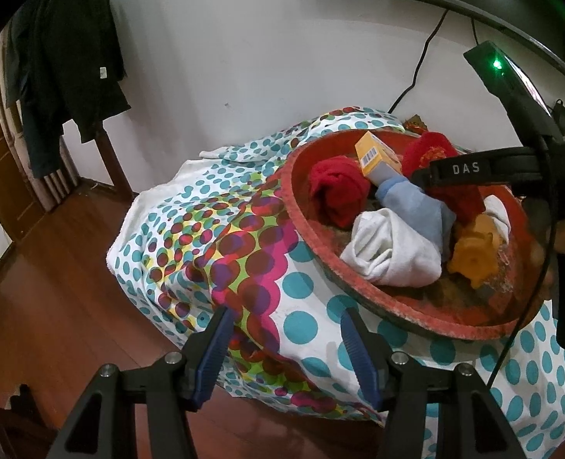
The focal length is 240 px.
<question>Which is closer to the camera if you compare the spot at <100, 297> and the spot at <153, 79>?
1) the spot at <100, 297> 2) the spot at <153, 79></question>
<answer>2)</answer>
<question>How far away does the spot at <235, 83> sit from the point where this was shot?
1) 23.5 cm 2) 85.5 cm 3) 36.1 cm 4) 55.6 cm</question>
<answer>4)</answer>
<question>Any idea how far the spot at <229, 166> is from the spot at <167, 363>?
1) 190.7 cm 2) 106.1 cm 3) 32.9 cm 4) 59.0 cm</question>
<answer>4)</answer>
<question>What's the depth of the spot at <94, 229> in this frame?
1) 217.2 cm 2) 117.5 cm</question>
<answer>2)</answer>
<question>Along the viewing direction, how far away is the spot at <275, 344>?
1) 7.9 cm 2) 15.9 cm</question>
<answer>2)</answer>
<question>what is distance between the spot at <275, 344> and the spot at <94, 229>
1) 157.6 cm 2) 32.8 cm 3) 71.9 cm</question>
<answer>1)</answer>
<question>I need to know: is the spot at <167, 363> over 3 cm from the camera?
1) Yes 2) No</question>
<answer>1)</answer>
